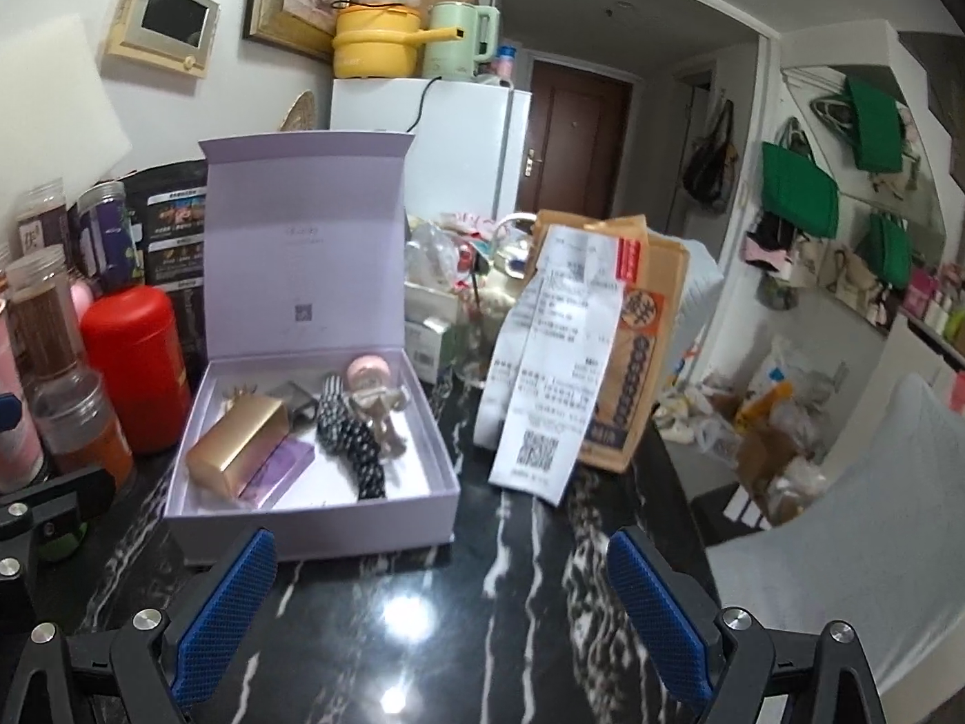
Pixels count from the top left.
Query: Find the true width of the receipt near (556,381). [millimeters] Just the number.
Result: 94
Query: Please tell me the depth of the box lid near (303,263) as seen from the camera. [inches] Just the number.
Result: 16.6
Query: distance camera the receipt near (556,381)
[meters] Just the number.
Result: 0.378
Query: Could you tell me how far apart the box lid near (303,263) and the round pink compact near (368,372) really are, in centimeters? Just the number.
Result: 14.0
